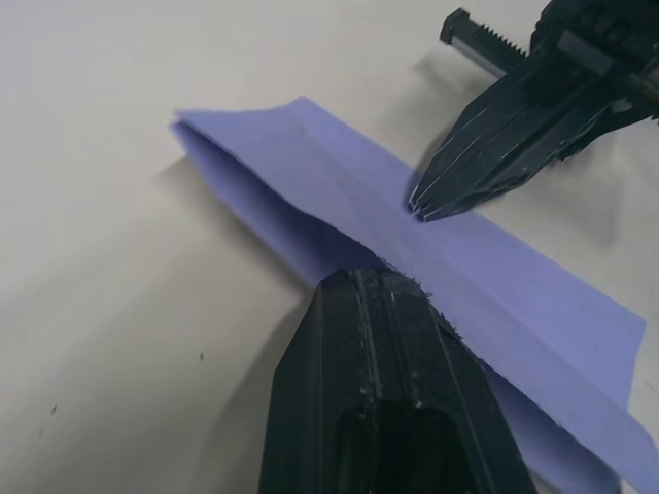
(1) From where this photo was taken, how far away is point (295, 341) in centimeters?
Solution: 7.0cm.
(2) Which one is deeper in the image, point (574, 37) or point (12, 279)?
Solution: Point (574, 37).
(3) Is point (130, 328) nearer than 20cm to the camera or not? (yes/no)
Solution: Yes.
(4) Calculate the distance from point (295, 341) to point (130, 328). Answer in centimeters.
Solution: 4.3cm.
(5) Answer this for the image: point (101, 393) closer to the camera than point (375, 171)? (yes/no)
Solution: Yes.
